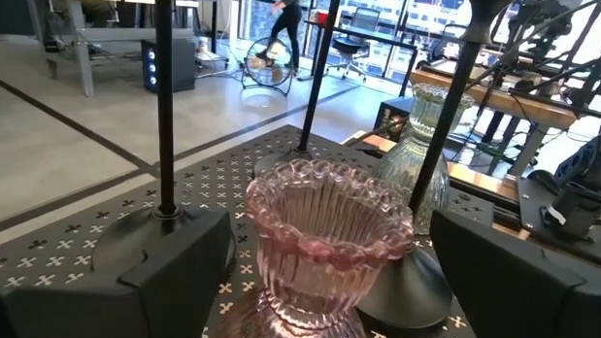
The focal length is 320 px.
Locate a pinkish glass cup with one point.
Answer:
[325,203]

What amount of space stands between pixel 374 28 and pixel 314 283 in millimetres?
4455

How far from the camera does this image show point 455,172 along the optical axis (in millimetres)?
655

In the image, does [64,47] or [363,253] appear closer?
[363,253]

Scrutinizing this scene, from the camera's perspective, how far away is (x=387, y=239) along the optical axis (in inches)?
3.33

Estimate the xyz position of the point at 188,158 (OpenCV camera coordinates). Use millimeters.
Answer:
(-764, -69, 2160)

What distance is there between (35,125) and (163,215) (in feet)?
9.040

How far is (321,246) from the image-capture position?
0.246ft

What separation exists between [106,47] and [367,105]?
9.217 ft

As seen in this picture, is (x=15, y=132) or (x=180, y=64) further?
(x=180, y=64)

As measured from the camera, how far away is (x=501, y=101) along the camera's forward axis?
1.489 metres

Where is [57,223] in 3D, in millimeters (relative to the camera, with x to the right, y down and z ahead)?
(-139, 31, 180)

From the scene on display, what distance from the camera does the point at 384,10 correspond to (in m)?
3.932

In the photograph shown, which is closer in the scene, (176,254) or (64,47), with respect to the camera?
(176,254)

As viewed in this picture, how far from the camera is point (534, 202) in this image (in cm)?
53.8

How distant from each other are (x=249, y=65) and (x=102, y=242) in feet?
12.596

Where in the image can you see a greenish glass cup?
[424,129]

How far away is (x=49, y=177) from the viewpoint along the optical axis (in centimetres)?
175.6

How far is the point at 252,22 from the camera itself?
4702 millimetres
